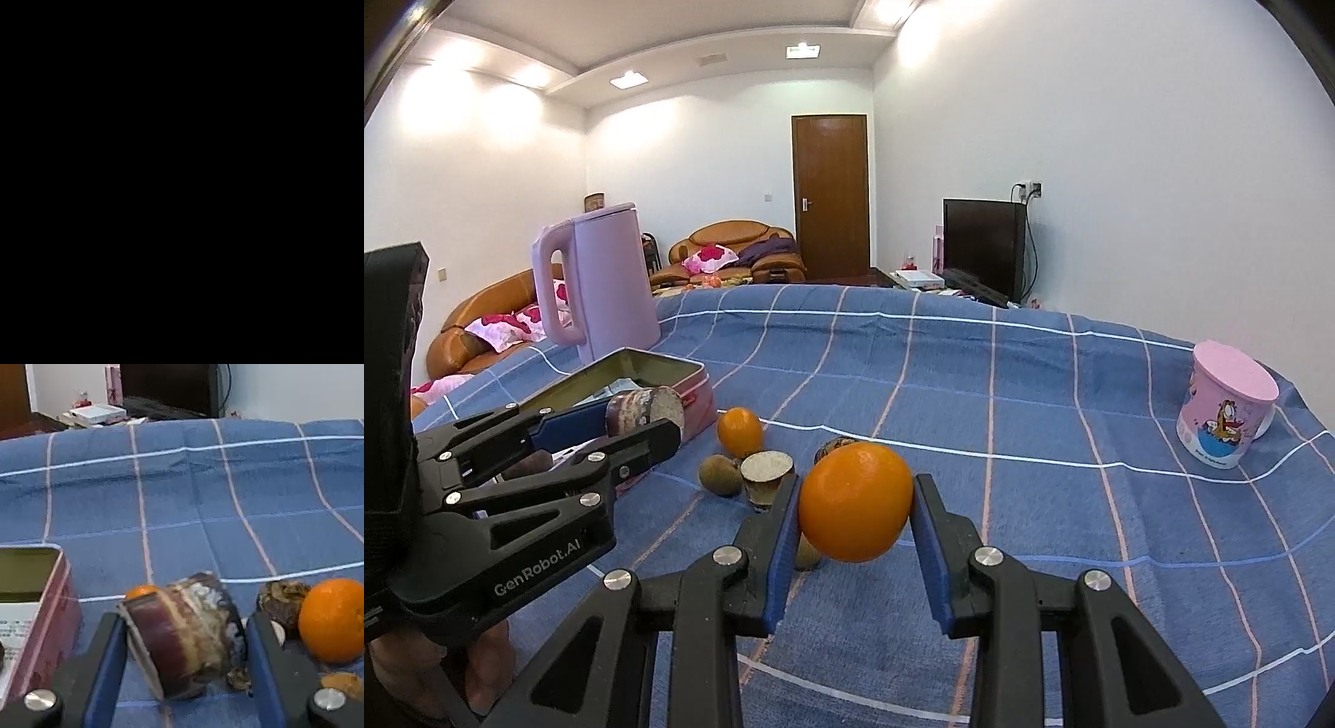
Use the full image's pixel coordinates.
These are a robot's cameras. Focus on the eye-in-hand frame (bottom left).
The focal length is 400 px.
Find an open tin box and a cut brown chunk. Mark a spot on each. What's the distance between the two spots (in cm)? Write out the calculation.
Open tin box: at (40, 652), depth: about 17.1 cm
Cut brown chunk: at (184, 652), depth: about 10.6 cm
Offset in the image plane: about 7.2 cm
Depth offset = 17.1 - 10.6 = 6.5 cm
Straight-line distance = sqrt(offset in the image plane^2 + depth offset^2) = sqrt(7.2^2 + 6.5^2) = 9.7 cm
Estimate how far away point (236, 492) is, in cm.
38.2
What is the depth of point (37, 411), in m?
4.112
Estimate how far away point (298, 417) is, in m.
1.442
